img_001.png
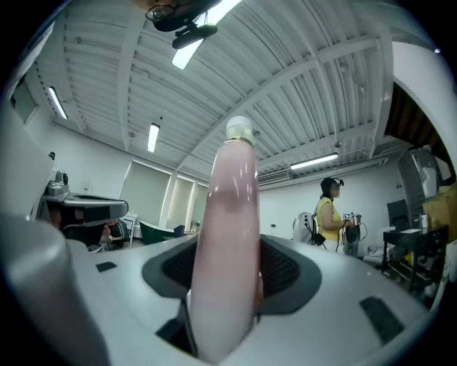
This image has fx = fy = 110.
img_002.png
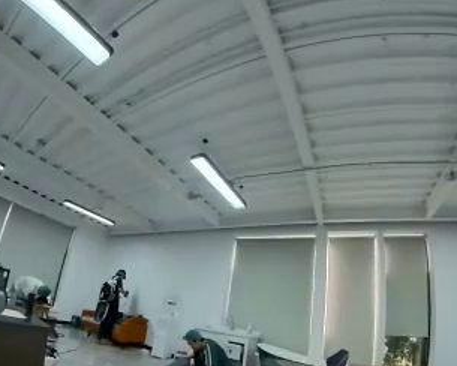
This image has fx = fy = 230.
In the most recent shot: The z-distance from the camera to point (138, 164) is 2.95 m.
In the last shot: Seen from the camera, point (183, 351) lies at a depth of 3.47 m.
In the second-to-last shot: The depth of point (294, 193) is 3.67 m.
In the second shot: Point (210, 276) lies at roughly 4.29 m from the camera.
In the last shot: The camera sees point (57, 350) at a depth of 2.49 m.
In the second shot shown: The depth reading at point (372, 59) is 1.61 m.
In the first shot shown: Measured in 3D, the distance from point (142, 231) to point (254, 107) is 4.19 m.
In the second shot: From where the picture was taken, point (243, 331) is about 3.26 m away.
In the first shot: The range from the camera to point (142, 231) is 2.53 m.
